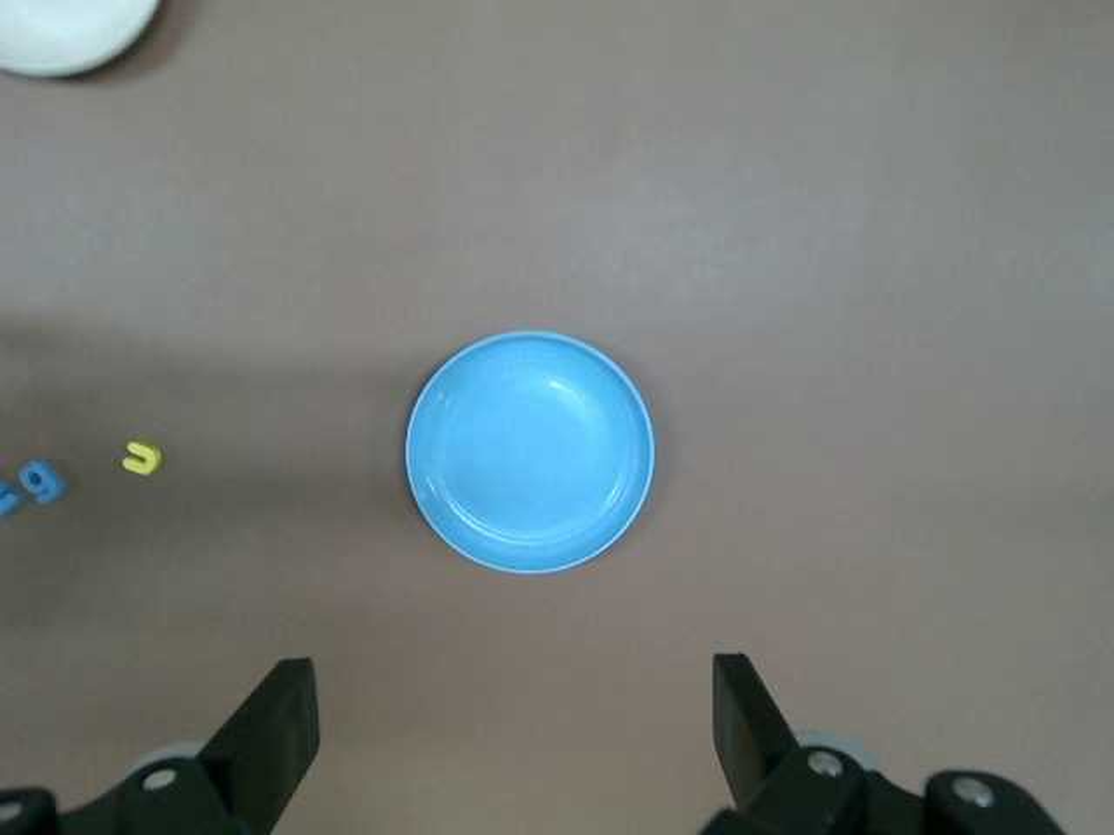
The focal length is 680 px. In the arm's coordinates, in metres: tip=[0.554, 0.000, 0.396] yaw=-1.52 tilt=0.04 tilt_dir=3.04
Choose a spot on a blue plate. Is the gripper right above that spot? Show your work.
Blue plate: pixel (531, 435)
Where the gripper would land: (545, 417)
Offset right in the image: about -0.012 m
Offset up in the image: about -0.015 m
Image right, in the arm's axes = (cos(yaw), sin(yaw)) = (cos(-1.52), sin(-1.52)) = (0.051, -0.999)
Image up, in the arm's axes = (-sin(yaw), cos(yaw)) = (0.999, 0.051)
Move = offset right * image right + offset up * image up = -0.012 * (0.051, -0.999) + (-0.015) * (0.999, 0.051) = (-0.016, 0.011) m
Goal = tip + move = (0.554, 0.000) + (-0.016, 0.011) = (0.538, 0.011) m
Distance to move = sqrt((-0.016)^2 + 0.011^2) = 0.019 m
Lined up (within 0.02 m)? 0.019 < 0.02, so yes
